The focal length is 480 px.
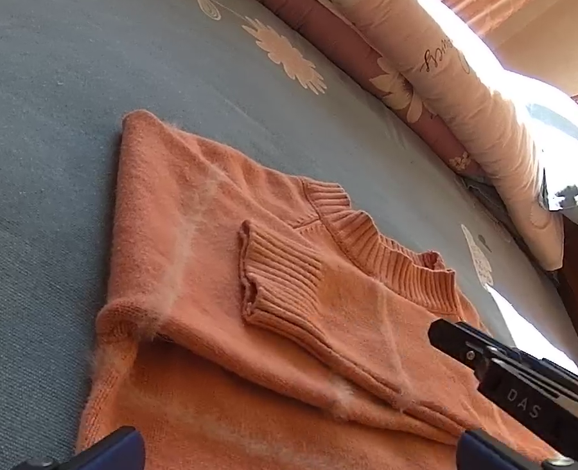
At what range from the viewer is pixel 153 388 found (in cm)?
18.9

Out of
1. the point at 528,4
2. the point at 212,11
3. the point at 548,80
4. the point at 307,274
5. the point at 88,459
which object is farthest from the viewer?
the point at 528,4

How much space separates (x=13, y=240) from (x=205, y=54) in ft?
1.04

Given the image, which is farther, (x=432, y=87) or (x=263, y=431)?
(x=432, y=87)

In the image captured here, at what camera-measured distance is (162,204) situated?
24.8cm

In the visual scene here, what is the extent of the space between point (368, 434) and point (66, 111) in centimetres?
26.8

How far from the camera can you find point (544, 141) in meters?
1.01

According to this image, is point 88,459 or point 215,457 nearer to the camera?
point 88,459

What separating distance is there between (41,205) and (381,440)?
0.764 ft

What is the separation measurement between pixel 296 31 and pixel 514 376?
0.72 m

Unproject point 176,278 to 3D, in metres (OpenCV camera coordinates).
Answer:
(-0.052, 0.019, 0.217)

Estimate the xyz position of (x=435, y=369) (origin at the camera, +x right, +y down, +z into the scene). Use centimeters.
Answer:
(11.6, 10.3, 35.3)

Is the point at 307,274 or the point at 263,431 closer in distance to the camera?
the point at 263,431

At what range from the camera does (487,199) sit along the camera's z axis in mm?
982

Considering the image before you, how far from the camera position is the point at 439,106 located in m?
0.84

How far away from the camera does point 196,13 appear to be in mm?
504

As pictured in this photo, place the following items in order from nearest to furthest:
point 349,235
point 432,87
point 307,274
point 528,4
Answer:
point 307,274, point 349,235, point 432,87, point 528,4

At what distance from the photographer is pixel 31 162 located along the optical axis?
22.1cm

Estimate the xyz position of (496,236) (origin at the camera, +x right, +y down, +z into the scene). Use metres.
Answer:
(0.402, -0.008, 0.875)

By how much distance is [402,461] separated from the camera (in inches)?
10.64

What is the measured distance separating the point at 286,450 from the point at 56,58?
11.31 inches

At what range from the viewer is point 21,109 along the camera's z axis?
9.39 inches

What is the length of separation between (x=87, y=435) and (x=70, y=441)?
1.1 centimetres
